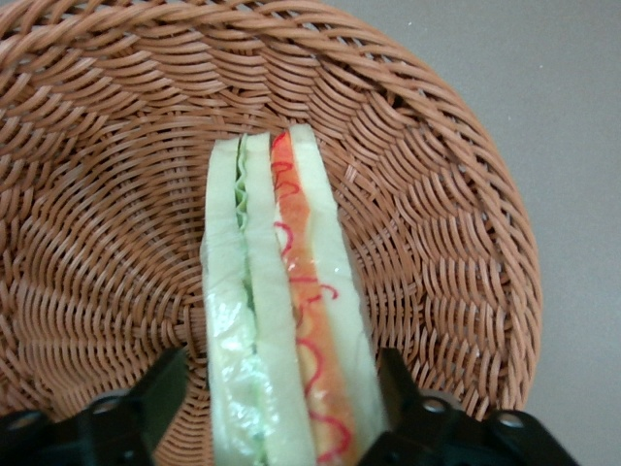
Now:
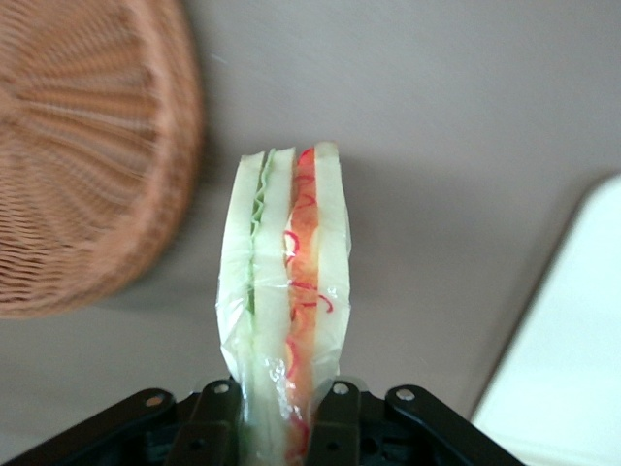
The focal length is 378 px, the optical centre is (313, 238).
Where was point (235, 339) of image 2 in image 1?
moved
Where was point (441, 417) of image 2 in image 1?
on the gripper
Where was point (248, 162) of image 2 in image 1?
moved
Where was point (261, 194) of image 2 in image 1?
moved
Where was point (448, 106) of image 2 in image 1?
out of view
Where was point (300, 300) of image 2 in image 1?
moved
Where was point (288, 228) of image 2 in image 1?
moved
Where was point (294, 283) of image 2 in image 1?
moved
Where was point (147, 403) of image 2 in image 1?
on the gripper
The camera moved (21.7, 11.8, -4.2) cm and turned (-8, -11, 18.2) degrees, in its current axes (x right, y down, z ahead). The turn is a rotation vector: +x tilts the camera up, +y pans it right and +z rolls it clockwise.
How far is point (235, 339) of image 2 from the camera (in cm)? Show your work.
Match in image 1: it moved, so can't triangulate
Depth by eye ≈ 12.7 cm
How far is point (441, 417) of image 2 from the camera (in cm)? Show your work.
Match in image 1: it moves with the camera, so can't triangulate
Depth by eye ≈ 10.1 cm
